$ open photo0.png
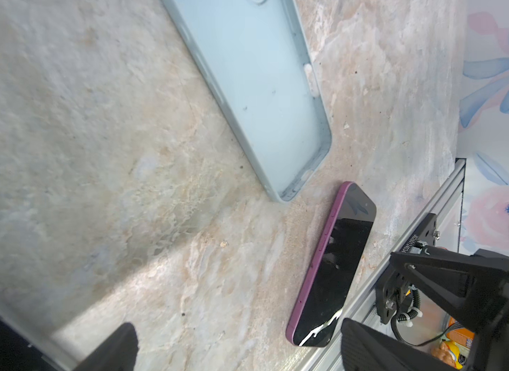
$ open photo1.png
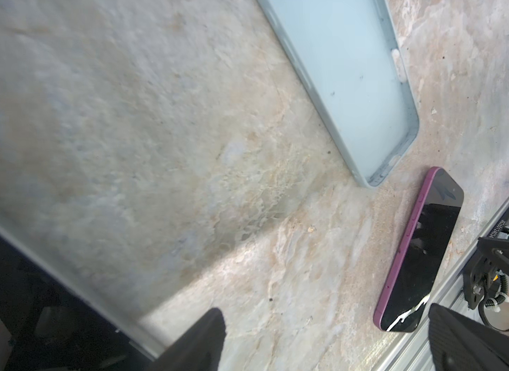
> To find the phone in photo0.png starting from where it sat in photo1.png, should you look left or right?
left
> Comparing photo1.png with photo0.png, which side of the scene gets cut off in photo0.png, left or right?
left
